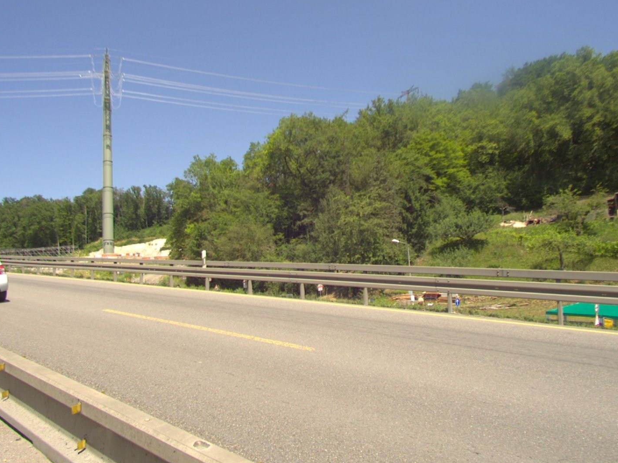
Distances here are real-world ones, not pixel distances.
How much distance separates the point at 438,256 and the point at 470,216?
753 inches

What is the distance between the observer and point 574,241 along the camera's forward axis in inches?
1674

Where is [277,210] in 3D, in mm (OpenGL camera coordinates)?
(-5440, 3466, -74253)

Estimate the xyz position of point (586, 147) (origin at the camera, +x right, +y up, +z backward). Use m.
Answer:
(34.63, 10.18, -57.58)

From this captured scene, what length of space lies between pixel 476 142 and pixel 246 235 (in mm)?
38392

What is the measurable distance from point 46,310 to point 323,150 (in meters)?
55.4

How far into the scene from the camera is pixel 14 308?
994 cm

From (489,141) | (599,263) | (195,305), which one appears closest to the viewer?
(195,305)

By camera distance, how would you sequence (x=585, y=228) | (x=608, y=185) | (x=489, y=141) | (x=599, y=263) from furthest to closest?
(x=489, y=141) → (x=608, y=185) → (x=585, y=228) → (x=599, y=263)

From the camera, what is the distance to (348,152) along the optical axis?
62264mm

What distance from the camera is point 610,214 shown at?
5163 cm

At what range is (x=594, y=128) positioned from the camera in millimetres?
54768

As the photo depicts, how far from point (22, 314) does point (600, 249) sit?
4791 centimetres

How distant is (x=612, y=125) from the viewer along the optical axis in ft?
202

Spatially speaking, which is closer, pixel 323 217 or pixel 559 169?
pixel 323 217

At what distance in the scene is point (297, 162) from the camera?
6527 cm

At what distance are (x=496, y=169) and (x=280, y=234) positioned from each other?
115 feet

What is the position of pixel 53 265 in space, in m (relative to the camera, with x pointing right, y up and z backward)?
(-12.58, -1.61, -20.59)

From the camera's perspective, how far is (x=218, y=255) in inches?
2534

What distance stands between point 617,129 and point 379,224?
35593mm

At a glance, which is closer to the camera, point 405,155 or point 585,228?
point 585,228

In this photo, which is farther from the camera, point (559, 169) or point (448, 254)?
point (559, 169)

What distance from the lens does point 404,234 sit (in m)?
54.8
